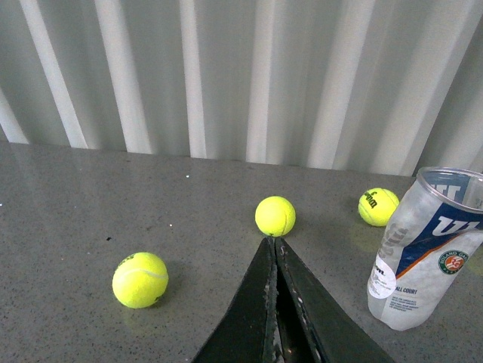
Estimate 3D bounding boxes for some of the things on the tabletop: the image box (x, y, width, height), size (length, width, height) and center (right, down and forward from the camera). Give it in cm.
- yellow tennis ball: [112, 252, 56, 57], [6.2, 4.6, 6.4], [-12.4, 13.1, 37.5] cm

